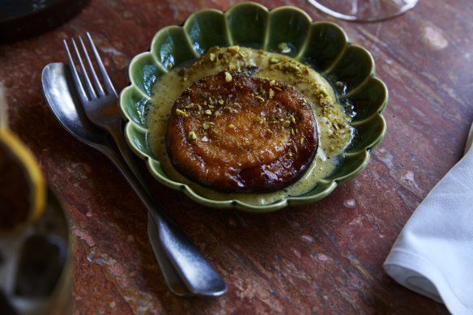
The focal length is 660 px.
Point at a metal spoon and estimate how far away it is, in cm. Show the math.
Position in the image: (161, 236)
Edges: (44, 68), (208, 295)
Span in the image = √((208 − 44)² + (295 − 68)²) = 280 px
Actual span ≈ 16.0 cm
Distance from the camera = focal length × actual span / span in the image = 660 × 16.0 / 280 = 37.7 cm
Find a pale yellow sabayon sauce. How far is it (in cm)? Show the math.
Position in the image: (268, 70)
Edges: (153, 98), (352, 129)
Span in the image = √((352 − 153)² + (129 − 98)²) = 201 px
Actual span ≈ 13.7 cm
Distance from the camera = focal length × actual span / span in the image = 660 × 13.7 / 201 = 45.0 cm
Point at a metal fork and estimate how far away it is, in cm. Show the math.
Position in the image: (168, 231)
Edges: (64, 40), (202, 295)
Span in the image = √((202 − 64)² + (295 − 40)²) = 290 px
Actual span ≈ 16.5 cm
Distance from the camera = focal length × actual span / span in the image = 660 × 16.5 / 290 = 37.6 cm
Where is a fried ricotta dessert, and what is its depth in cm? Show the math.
Position in the image: (246, 125)
Edges: (146, 116), (351, 134)
Span in the image = √((351 − 146)² + (134 − 116)²) = 206 px
Actual span ≈ 13.2 cm
Distance from the camera = focal length × actual span / span in the image = 660 × 13.2 / 206 = 42.3 cm
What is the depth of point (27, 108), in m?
0.447
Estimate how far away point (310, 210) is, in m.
0.402
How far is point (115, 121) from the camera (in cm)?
42.4
